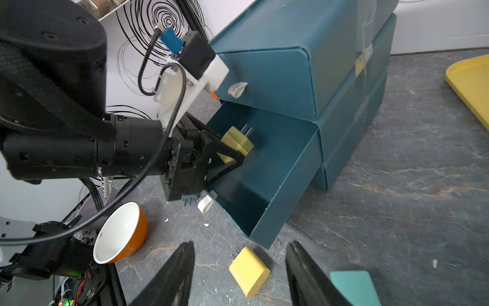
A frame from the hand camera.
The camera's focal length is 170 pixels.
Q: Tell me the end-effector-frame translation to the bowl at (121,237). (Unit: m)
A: left 0.276 m; down 0.254 m; forward 0.208 m
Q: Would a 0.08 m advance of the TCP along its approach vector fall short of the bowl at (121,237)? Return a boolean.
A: true
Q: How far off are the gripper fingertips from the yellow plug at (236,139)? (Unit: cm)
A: ~16.6 cm
